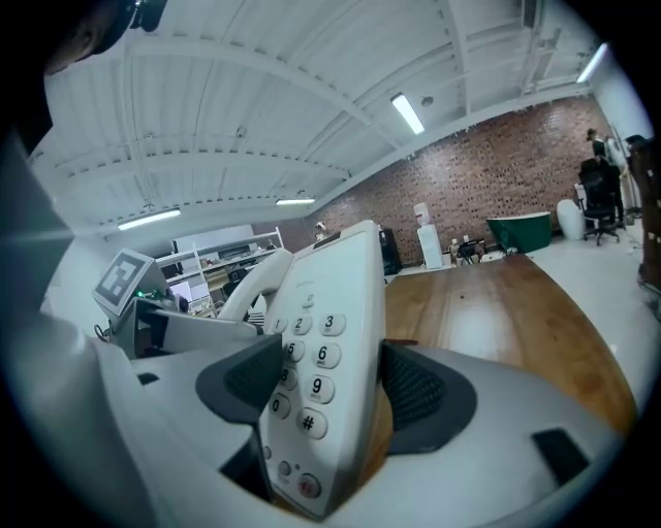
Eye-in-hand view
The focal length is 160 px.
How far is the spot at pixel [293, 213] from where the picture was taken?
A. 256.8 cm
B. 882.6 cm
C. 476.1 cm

C

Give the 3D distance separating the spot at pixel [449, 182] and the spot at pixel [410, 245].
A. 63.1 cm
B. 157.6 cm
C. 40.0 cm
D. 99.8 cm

B

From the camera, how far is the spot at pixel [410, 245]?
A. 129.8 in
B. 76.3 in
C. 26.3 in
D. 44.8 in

A

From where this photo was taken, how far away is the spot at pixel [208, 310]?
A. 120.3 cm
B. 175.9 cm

B

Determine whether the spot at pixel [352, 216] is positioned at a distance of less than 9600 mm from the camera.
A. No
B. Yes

B

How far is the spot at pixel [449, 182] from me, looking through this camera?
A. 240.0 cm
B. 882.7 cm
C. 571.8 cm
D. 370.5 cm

A

